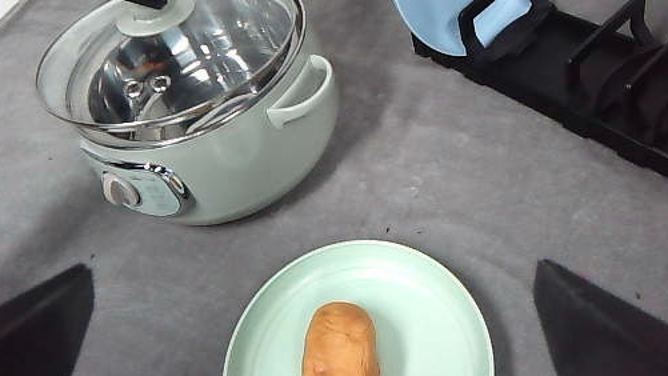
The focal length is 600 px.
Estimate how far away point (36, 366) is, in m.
0.090
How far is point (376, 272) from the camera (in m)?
0.499
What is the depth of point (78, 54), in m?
0.591
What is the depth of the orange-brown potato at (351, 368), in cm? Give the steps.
Real size ~ 5.2 cm
Edges: (303, 368), (378, 368)
Apparent size = 378 - 303 = 75 px
Distance from the camera = focal length * real size / apparent size = 600 * 5.2 / 75 = 41.6 cm
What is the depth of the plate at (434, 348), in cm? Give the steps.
Real size ~ 19.7 cm
Edges: (228, 349), (491, 349)
Apparent size = 491 - 228 = 263 px
Distance from the camera = focal length * real size / apparent size = 600 * 19.7 / 263 = 44.9 cm
